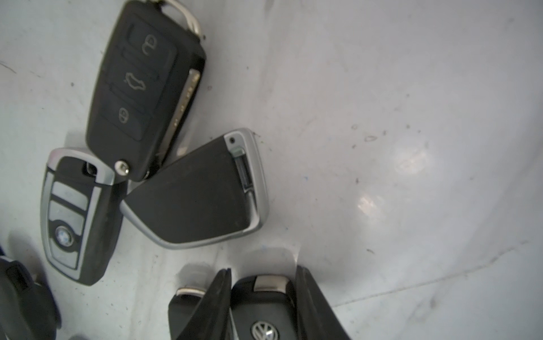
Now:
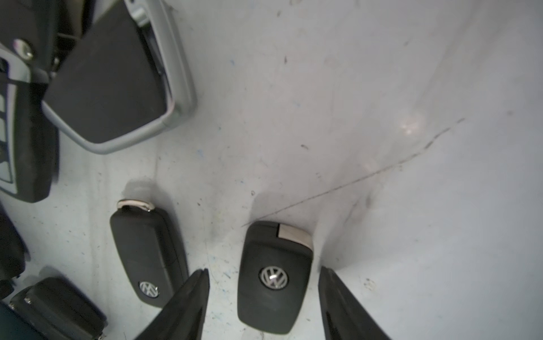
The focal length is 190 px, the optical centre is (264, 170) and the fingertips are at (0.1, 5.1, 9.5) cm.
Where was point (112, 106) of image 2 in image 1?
[195, 215]
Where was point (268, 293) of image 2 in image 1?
out of view
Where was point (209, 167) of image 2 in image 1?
[271, 260]
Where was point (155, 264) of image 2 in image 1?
out of view
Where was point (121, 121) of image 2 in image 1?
[202, 228]
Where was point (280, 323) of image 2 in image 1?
out of view
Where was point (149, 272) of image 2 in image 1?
out of view
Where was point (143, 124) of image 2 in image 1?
[224, 234]
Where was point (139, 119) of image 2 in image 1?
[220, 230]
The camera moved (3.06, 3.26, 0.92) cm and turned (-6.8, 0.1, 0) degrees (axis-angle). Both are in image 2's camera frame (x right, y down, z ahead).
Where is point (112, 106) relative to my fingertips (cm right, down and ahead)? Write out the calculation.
In image 1: (195, 215)
Lens distortion: small, but non-square pixels can throw off triangulation
Depth ≈ 7.7 cm
Right of the camera ≈ -6.1 cm
Down from the camera ≈ -2.4 cm
From the fingertips = (right, down, depth) − fingertips = (-6.1, -2.4, 7.7) − (0.1, 5.1, 9.5) = (-6.2, -7.5, -1.8) cm
If I closed now, would that point be between the fingertips? no
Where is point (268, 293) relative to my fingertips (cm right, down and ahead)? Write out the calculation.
In image 1: out of view, so can't triangulate
Depth ≈ 9.3 cm
Right of the camera ≈ 0.2 cm
Down from the camera ≈ 5.6 cm
From the fingertips = (right, down, depth) − fingertips = (0.2, 5.6, 9.3) − (0.1, 5.1, 9.5) = (0.1, 0.5, -0.2) cm
If I closed now, would that point be between the fingertips? yes
